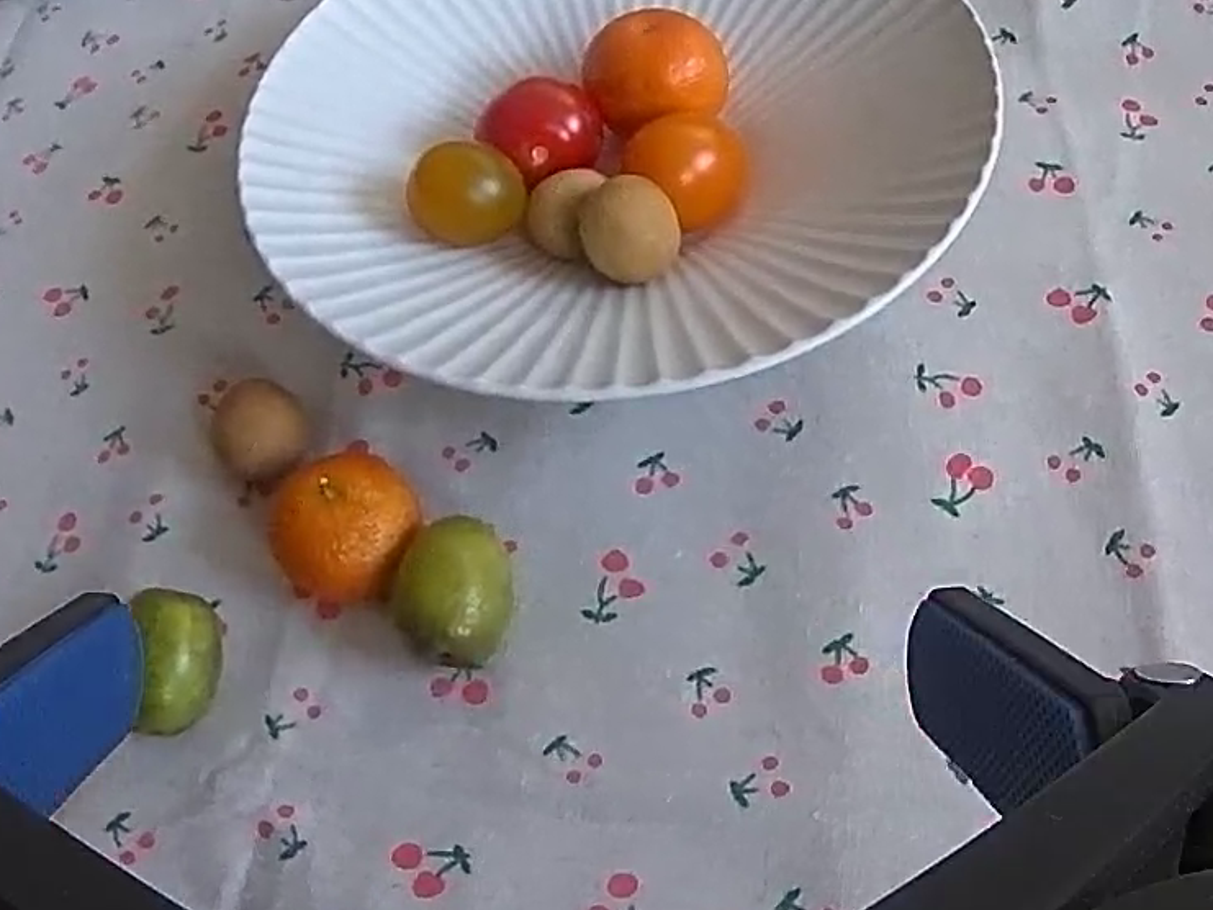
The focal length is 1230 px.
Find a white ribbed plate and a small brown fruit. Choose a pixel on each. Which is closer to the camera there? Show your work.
White ribbed plate: at (866, 76), depth ≈ 34.7 cm
Small brown fruit: at (629, 231), depth ≈ 31.3 cm
Comparison: 31.3 < 34.7
Answer: small brown fruit
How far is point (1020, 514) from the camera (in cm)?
27.7
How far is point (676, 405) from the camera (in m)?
0.318
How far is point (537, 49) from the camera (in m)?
0.393
